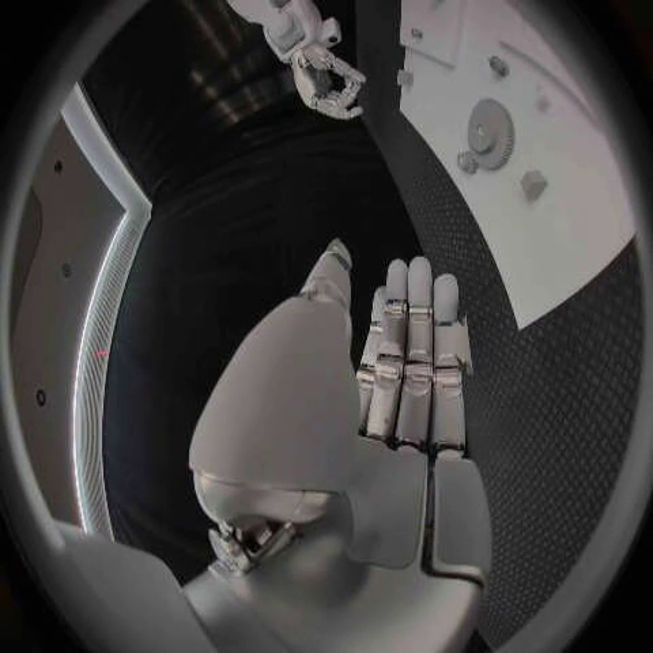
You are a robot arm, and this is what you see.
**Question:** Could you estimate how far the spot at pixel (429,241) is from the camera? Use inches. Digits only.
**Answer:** 11.8

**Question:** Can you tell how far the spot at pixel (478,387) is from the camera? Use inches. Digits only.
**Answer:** 8.0

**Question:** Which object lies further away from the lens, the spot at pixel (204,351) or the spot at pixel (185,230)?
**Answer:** spot at pixel (185,230)

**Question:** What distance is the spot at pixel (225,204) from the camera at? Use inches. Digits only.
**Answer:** 40.8

